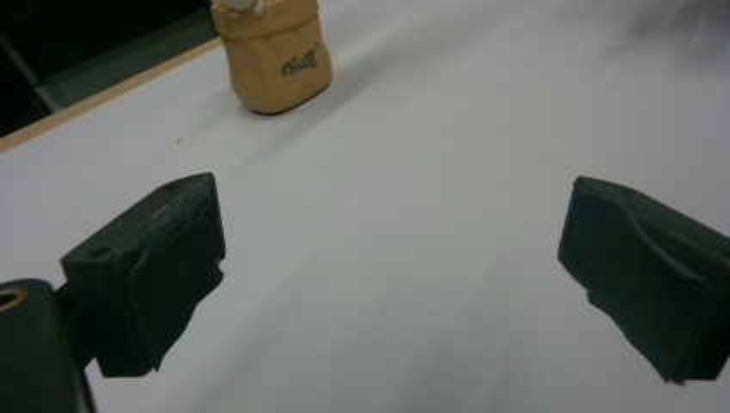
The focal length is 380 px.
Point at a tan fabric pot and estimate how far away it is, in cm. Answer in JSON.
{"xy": [279, 64], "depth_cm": 27.5}
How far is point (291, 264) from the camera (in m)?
0.188
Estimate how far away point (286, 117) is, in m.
0.295
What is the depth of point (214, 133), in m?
0.296
